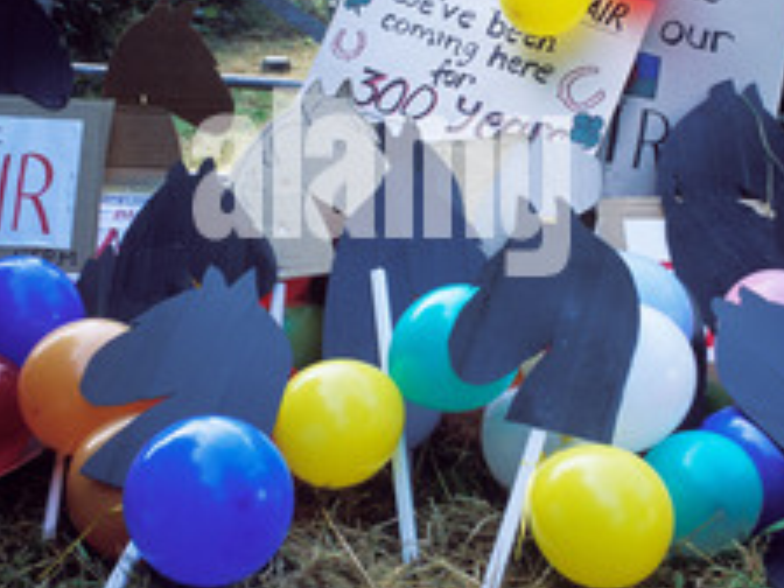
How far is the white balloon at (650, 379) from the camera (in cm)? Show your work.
Edges: (666, 314), (635, 452)
Physical size ≈ 24.9 cm
Size in the image = √((666 − 635)² + (452 − 314)²) = 141 px
Focal length ≈ 1040 px
Distance from the camera = focal length × physical size ÷ size in the image = 1040 × 24.9 ÷ 141 = 183.7 cm
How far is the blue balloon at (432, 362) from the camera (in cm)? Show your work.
Edges: (423, 294), (475, 411)
Physical size ≈ 22.6 cm
Size in the image = √((475 − 423)² + (411 − 294)²) = 128 px
Distance from the camera = focal length × physical size ÷ size in the image = 1040 × 22.6 ÷ 128 = 183.6 cm
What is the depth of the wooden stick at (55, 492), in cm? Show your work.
Edges: (59, 454), (47, 542)
Physical size ≈ 15.8 cm
Size in the image = √((59 − 47)² + (542 − 454)²) = 89 px
Distance from the camera = focal length × physical size ÷ size in the image = 1040 × 15.8 ÷ 89 = 184.6 cm
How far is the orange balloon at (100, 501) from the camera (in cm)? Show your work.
Edges: (113, 419), (107, 560)
Physical size ≈ 23.6 cm
Size in the image = √((113 − 107)² + (560 − 419)²) = 141 px
Distance from the camera = focal length × physical size ÷ size in the image = 1040 × 23.6 ÷ 141 = 174.1 cm
